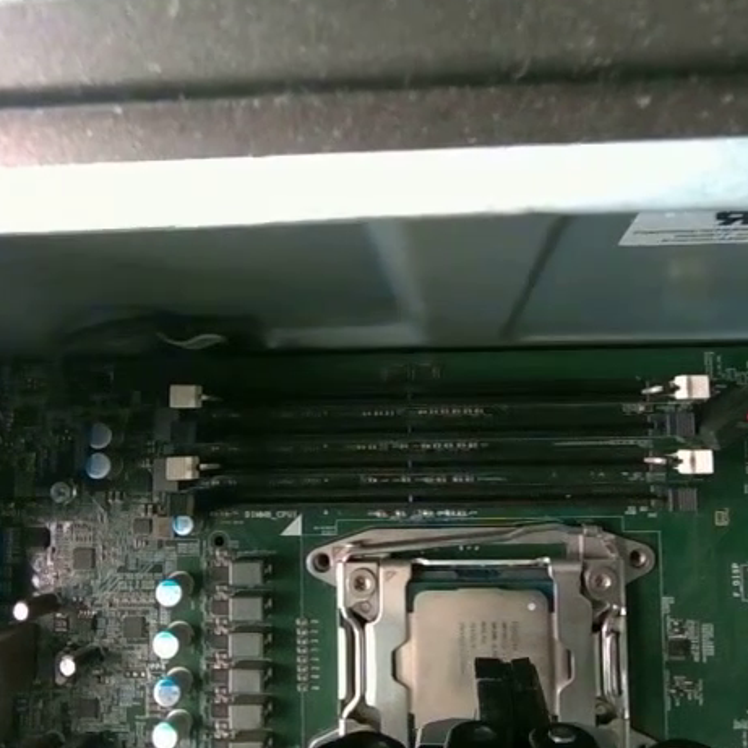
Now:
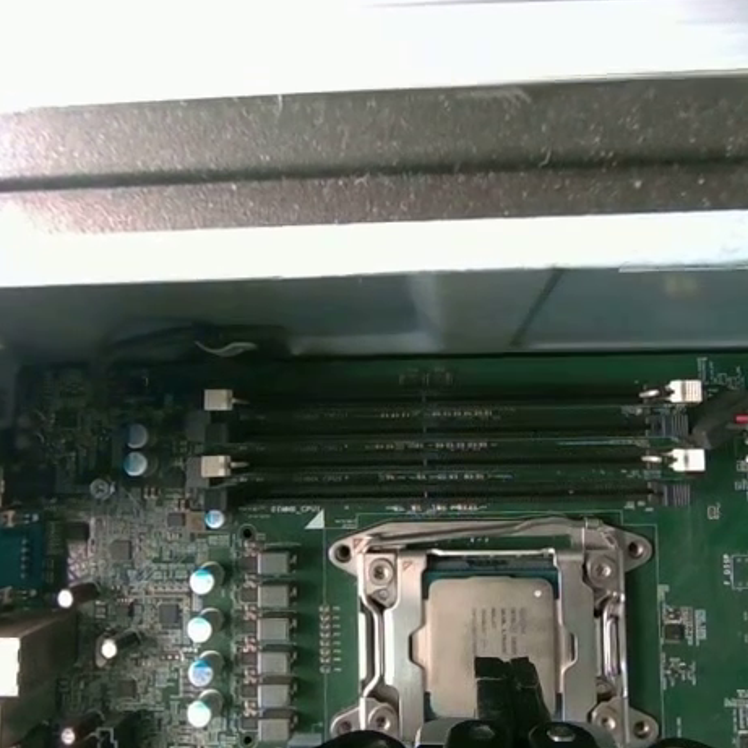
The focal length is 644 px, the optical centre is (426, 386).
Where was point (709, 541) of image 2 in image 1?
[717, 549]
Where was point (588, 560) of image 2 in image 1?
[586, 570]
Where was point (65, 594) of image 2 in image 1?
[21, 606]
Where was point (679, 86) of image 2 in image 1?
out of view
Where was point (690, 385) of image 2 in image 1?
[696, 380]
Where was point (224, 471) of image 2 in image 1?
[192, 473]
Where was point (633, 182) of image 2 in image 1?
[638, 99]
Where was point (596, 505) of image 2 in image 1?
[595, 510]
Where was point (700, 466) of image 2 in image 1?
[707, 468]
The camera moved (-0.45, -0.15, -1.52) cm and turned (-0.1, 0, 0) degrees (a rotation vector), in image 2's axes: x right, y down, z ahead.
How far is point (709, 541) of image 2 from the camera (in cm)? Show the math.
Match in image 1: (717, 549)
Lens distortion: small
With the camera's turn undone = (717, 549) rotated by (0.1, 0, 0) degrees = (717, 548)
Parallax in x = 717 - 709 = 8 px, too small to triangulate
Estimated depth ~ 20.4 cm
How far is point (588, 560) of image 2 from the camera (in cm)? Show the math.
Match in image 1: (586, 570)
Lens distortion: small
With the camera's turn undone = (586, 570) rotated by (0.1, 0, 0) degrees = (586, 569)
Parallax in y = 569 - 560 = 9 px, too small to triangulate
Estimated depth ~ 20.0 cm
